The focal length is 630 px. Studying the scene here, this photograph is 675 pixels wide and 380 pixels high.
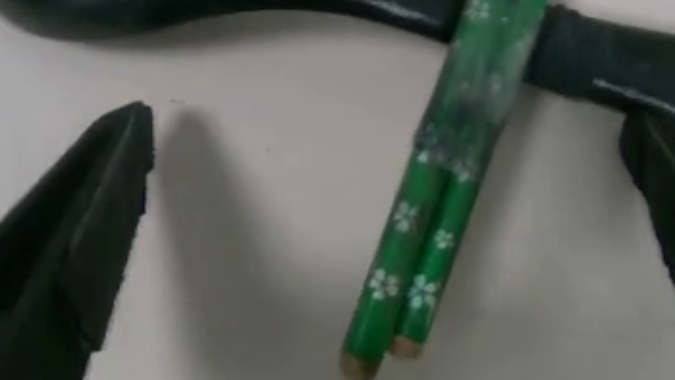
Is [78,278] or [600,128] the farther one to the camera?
[600,128]

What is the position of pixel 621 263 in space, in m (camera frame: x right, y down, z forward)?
(0.060, 0.015, 0.131)

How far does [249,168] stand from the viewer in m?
0.136

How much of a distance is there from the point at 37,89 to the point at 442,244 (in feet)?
0.312

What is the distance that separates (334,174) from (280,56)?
0.092ft

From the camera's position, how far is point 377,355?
4.60 inches

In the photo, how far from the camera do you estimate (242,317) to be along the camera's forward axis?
139 mm

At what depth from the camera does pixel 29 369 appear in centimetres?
7.4

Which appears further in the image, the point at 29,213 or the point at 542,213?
the point at 542,213

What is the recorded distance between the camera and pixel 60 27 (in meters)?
0.125

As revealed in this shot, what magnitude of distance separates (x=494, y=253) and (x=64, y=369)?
0.281 ft

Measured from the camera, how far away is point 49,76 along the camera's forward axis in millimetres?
138

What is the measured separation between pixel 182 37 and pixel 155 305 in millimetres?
59

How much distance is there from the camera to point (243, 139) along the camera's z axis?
13.6cm

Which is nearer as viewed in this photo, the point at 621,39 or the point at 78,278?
the point at 78,278

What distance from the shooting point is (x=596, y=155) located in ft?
0.428

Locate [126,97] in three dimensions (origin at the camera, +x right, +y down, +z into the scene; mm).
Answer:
(-47, -21, 137)

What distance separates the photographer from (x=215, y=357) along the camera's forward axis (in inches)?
5.49

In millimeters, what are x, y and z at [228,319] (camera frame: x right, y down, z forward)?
(-24, 28, 139)
